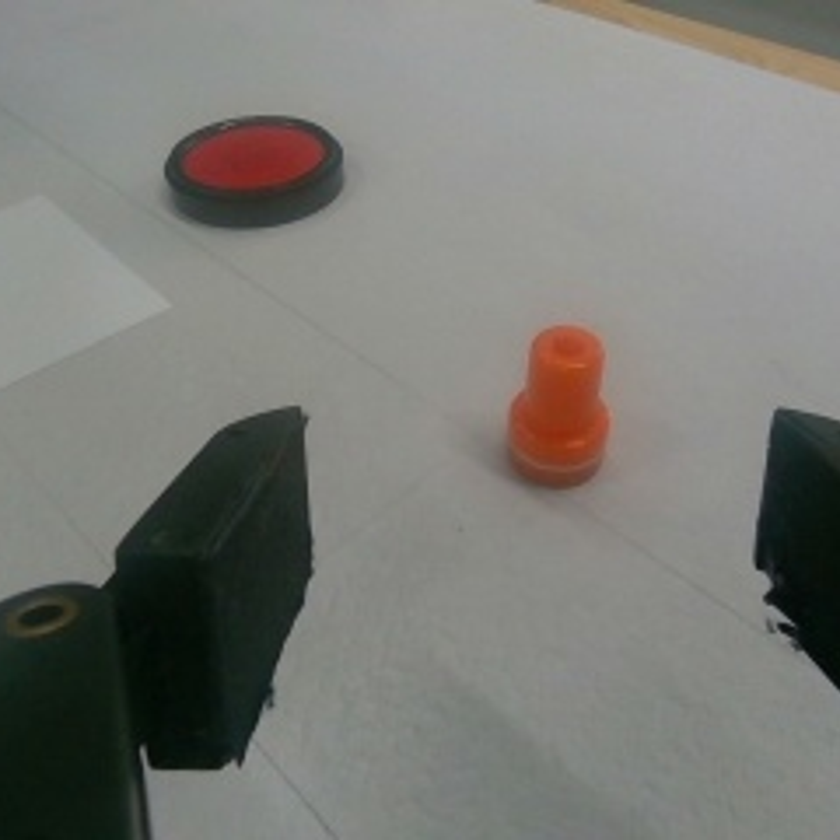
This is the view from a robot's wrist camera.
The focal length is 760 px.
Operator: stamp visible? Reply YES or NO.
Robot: YES
